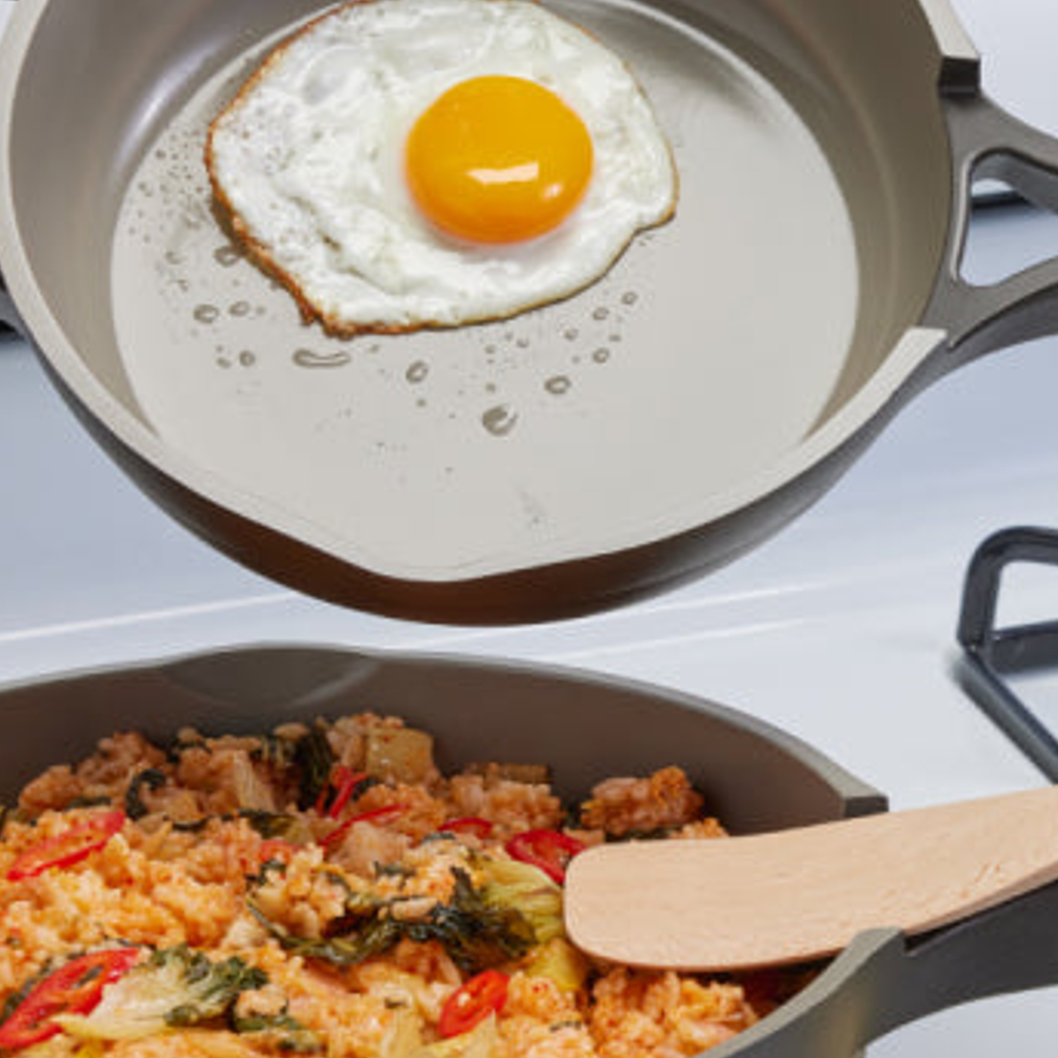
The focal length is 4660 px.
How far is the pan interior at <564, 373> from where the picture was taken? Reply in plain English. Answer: The estimated depth of the pan interior at <564, 373> from the camera is 107 cm.
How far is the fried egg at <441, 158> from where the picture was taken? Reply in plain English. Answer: The estimated depth of the fried egg at <441, 158> from the camera is 109 cm.
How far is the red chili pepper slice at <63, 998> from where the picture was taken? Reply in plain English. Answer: The estimated depth of the red chili pepper slice at <63, 998> from the camera is 93 cm.
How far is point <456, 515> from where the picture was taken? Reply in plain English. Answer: The estimated depth of point <456, 515> from the camera is 103 cm.
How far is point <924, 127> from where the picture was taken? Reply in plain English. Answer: The estimated depth of point <924, 127> from the camera is 106 cm.
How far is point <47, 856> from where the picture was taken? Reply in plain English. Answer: The estimated depth of point <47, 856> from the camera is 99 cm.
